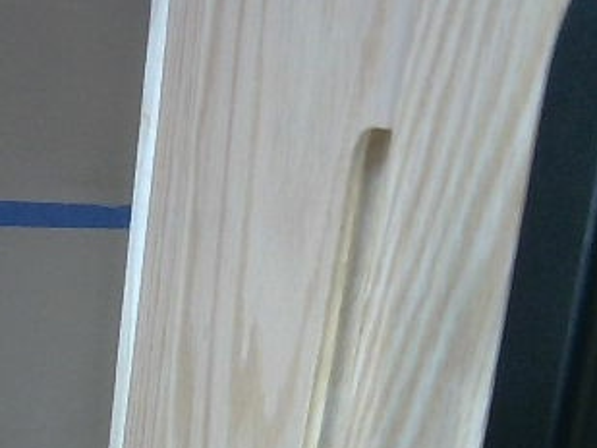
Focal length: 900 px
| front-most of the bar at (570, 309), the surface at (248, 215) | bar at (570, 309) |
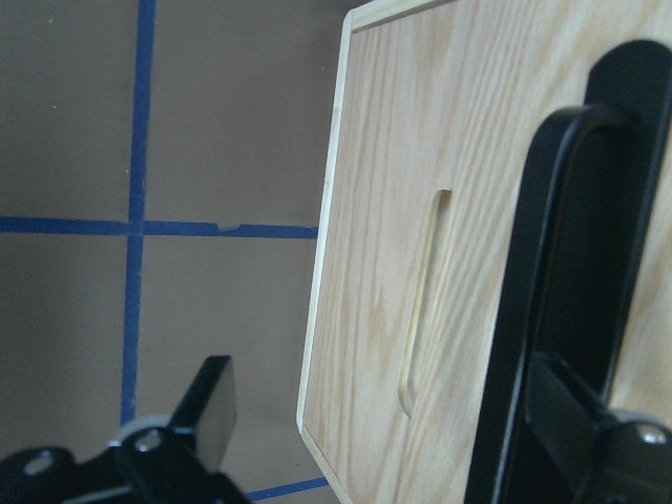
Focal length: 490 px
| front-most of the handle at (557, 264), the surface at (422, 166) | handle at (557, 264) |
